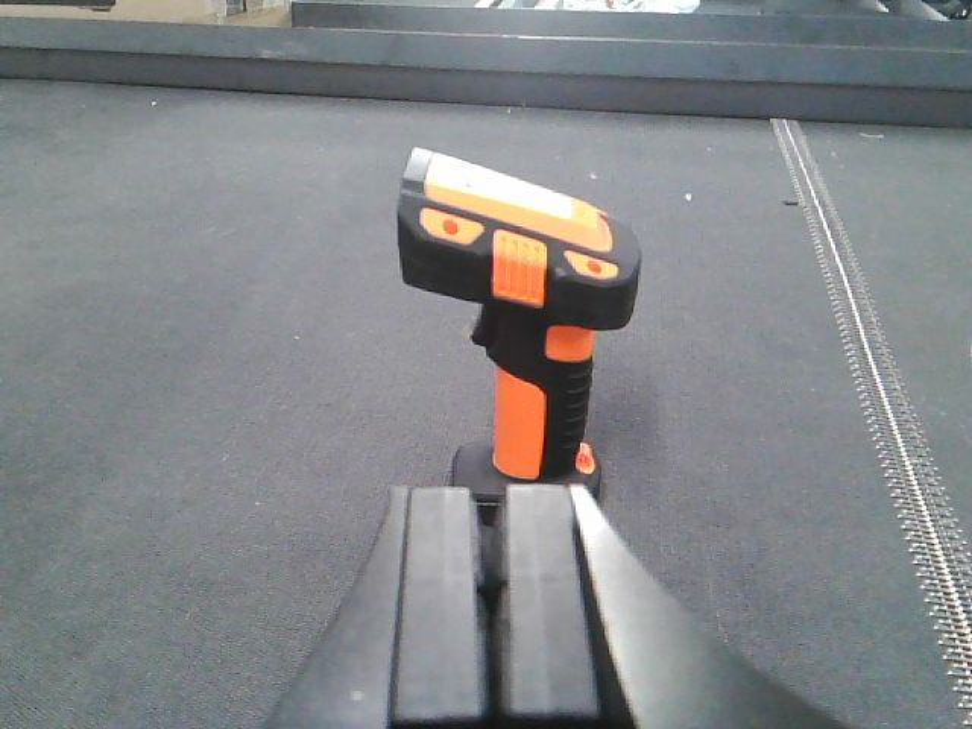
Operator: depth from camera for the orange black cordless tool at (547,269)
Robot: about 28.5 cm
